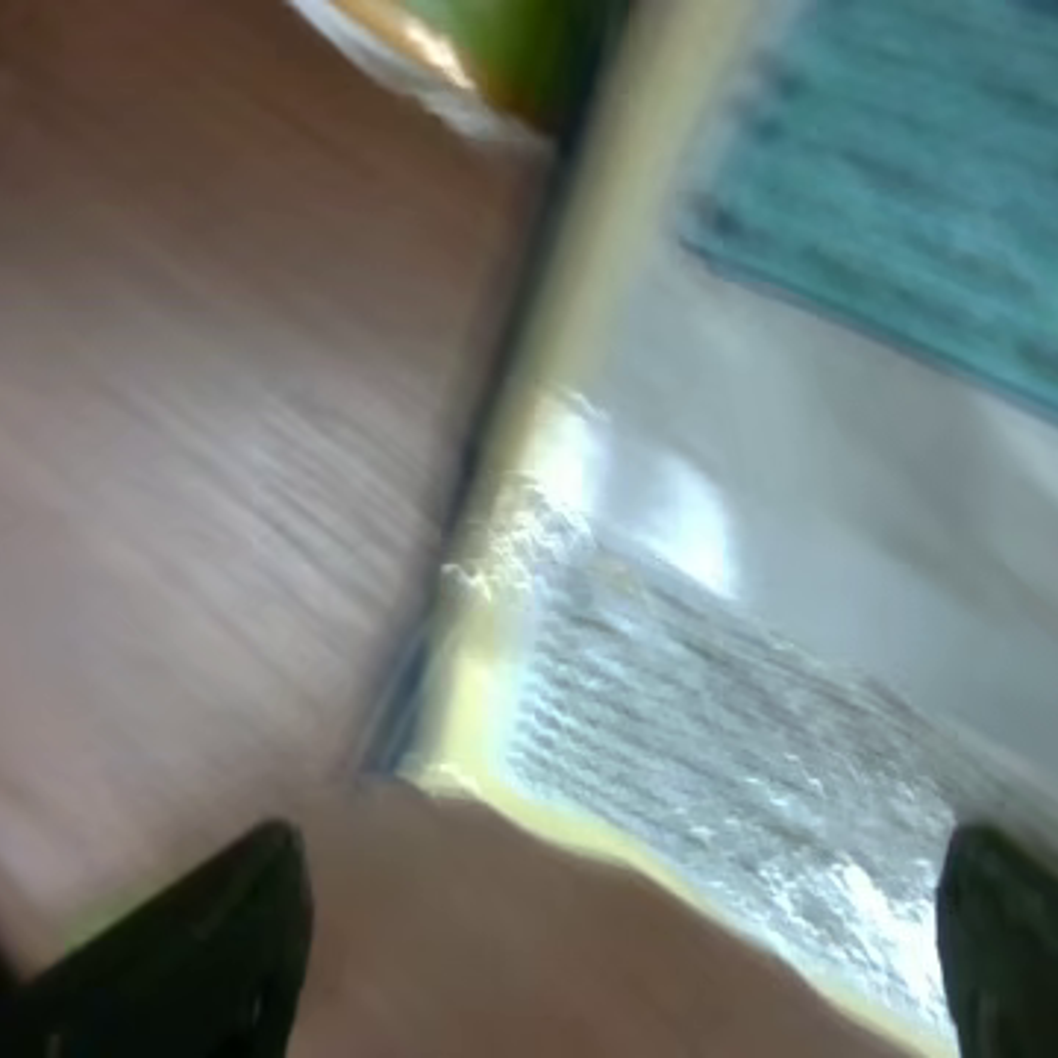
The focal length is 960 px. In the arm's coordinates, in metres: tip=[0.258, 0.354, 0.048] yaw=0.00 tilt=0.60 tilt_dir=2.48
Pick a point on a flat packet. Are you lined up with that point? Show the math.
Flat packet: at (1015, 559)
Going straight down, the gripper lands at: (804, 728)
Gap right in the image ≈ 0.029 m
Gap up in the image ≈ 0.028 m
Image right, in the arm's axes = (cos(yaw), sin(yaw)) = (cos(0.00), sin(0.00)) = (1.000, 0.000)
Image up, in the arm's axes = (-sin(yaw), cos(yaw)) = (0.000, 1.000)
Move = gap right * image right + gap up * image up = 0.029 * (1.000, 0.000) + 0.028 * (0.000, 1.000) = (0.029, 0.028) m
Target = tip + move = (0.258, 0.354) + (0.029, 0.028) = (0.287, 0.382) m
Length of the move = sqrt(0.029^2 + 0.028^2) = 0.040 m
Lined up (within 0.02 m)? 0.040 >= 0.02, so no
